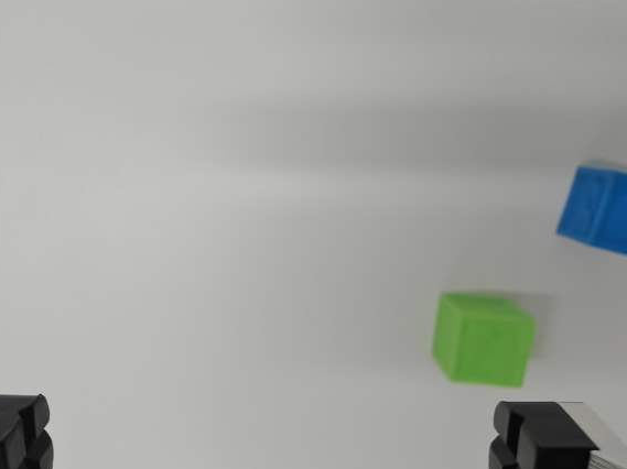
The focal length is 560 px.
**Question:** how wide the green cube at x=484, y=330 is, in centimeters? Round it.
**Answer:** ~7 centimeters.

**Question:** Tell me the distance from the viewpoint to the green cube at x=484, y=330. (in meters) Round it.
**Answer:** ~0.41 meters.

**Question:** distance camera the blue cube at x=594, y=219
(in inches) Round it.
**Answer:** ~16 inches.

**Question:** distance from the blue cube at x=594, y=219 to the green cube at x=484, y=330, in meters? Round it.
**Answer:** ~0.11 meters.

